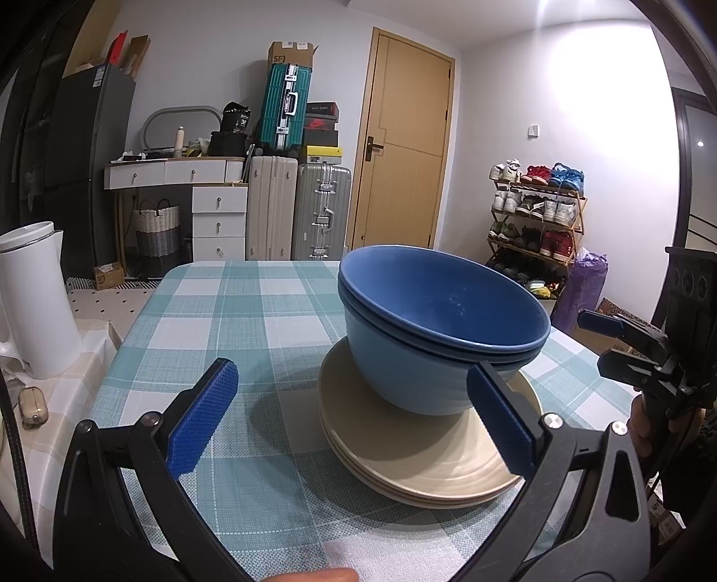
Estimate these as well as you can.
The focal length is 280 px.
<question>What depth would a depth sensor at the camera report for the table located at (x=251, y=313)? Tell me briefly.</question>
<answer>Roughly 0.47 m from the viewpoint.</answer>
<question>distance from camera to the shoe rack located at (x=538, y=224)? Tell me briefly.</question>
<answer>Close to 1.77 m.</answer>
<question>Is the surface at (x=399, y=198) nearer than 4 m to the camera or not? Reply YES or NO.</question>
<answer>YES</answer>
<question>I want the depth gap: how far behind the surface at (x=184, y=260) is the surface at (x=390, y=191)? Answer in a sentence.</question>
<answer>My estimate is 0.81 m.</answer>
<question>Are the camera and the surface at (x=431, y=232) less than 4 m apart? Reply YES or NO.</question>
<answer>YES</answer>
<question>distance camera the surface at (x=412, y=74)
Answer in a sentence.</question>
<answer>The camera is 2.31 m from the surface at (x=412, y=74).</answer>
